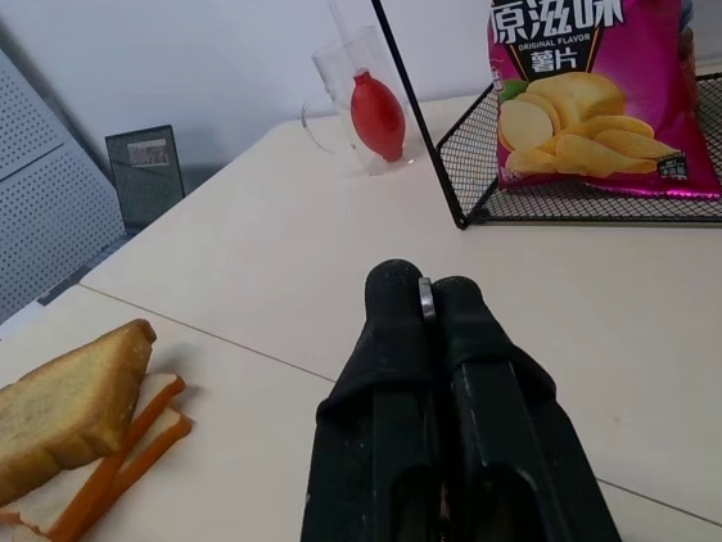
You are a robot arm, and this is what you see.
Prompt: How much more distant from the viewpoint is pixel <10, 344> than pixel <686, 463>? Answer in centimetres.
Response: 36.8

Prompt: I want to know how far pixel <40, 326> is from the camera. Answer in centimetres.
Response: 55.6

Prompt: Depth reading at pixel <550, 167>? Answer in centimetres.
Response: 31.1

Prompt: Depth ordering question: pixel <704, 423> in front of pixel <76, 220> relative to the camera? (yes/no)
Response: yes

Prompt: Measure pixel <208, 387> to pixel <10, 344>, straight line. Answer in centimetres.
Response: 34.6

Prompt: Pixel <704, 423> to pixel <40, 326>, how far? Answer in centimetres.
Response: 60.6

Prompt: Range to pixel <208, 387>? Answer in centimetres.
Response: 34.1

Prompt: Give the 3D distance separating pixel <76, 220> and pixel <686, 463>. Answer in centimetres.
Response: 152.1

